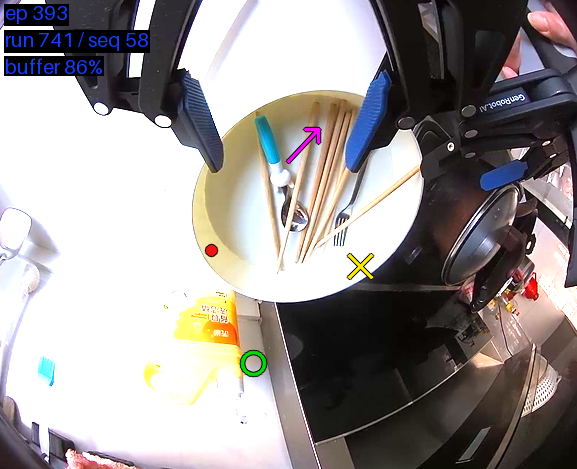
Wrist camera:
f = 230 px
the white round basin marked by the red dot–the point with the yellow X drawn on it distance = 22.4 cm.
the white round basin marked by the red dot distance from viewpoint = 26.7 cm.
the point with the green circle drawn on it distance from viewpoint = 34.1 cm.
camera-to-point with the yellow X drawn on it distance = 34.5 cm.
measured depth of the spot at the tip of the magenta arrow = 23.9 cm.
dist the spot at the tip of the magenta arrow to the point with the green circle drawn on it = 36.6 cm.
